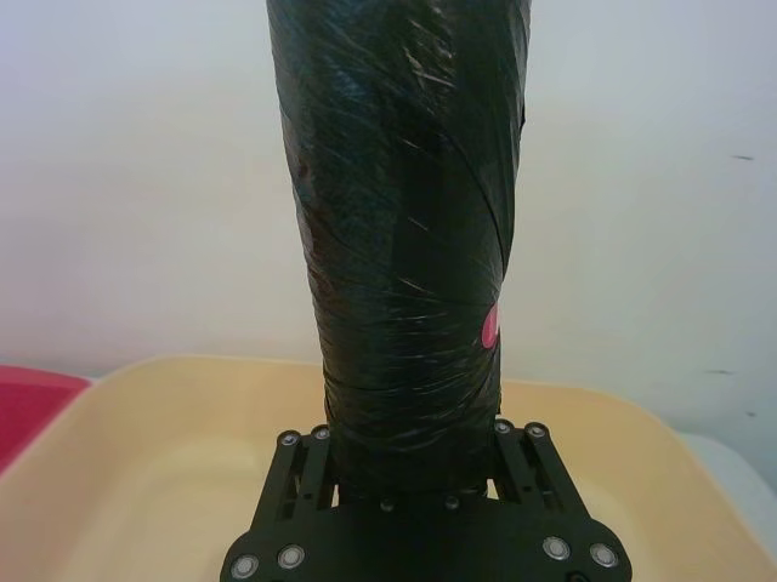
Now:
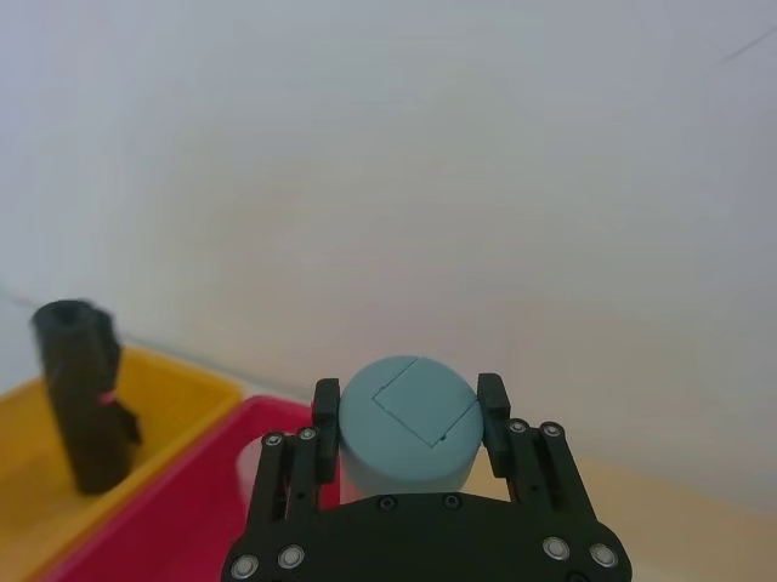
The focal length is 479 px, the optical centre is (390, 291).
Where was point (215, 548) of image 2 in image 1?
out of view
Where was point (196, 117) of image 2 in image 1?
out of view
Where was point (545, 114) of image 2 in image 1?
out of view
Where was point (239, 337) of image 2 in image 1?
out of view
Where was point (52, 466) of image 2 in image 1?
out of view
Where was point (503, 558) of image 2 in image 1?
on the gripper
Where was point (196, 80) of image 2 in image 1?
out of view
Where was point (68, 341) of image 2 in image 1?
out of view
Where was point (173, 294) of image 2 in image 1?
out of view
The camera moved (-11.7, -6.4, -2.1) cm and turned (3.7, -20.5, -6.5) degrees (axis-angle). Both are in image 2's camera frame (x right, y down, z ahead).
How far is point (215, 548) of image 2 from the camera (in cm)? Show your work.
In image 1: out of view, so can't triangulate
Depth ≈ 34.8 cm
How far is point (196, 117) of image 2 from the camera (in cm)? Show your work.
In image 1: out of view, so can't triangulate
Depth ≈ 44.7 cm
